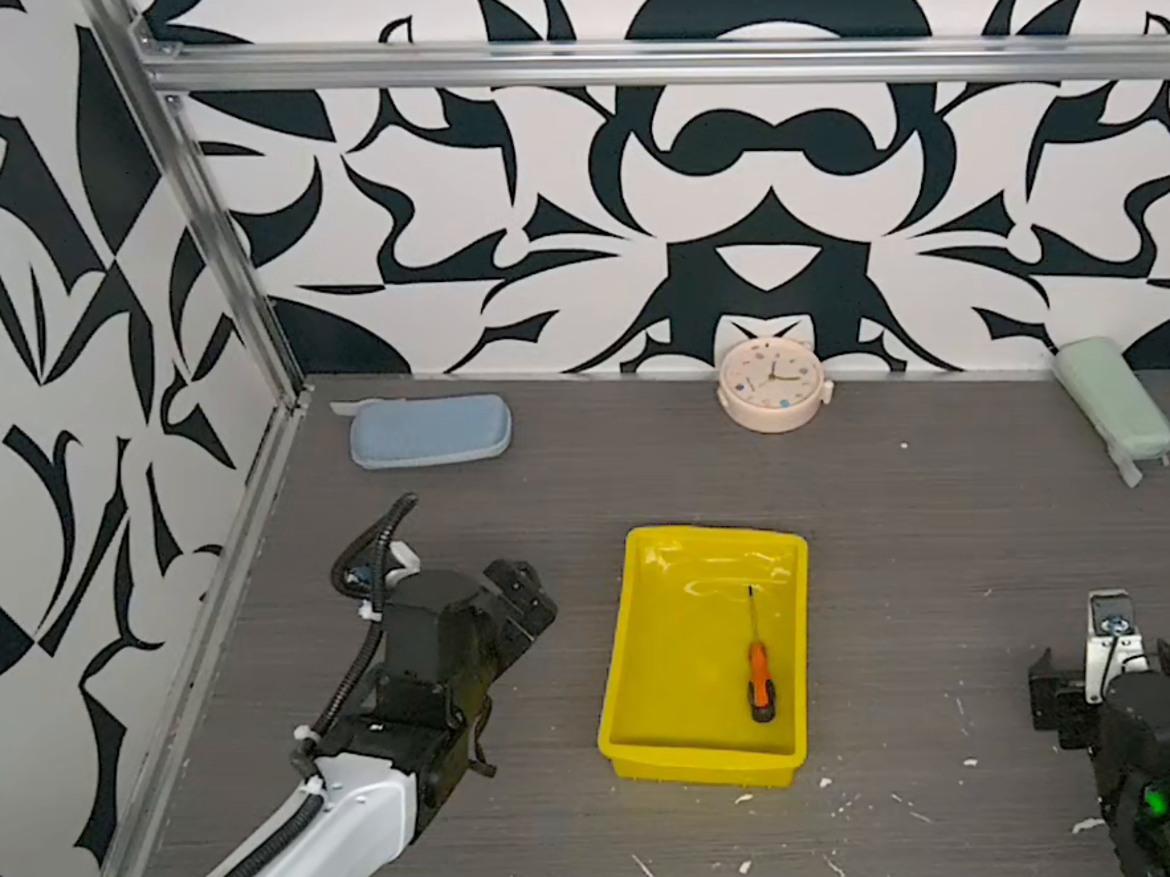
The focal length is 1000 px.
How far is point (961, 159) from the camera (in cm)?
106.3
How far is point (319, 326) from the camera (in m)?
1.217
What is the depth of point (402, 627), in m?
0.661
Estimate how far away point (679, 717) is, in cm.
93.9
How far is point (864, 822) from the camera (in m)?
0.892
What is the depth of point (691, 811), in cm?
89.9
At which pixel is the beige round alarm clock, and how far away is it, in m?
(770, 386), 1.199 m
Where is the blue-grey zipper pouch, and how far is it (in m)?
(383, 432), 1.152 m
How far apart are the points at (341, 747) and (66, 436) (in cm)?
46.6
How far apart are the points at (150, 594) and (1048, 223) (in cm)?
100.9
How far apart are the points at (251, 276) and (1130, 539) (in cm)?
103.5
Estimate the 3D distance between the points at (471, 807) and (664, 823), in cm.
17.4
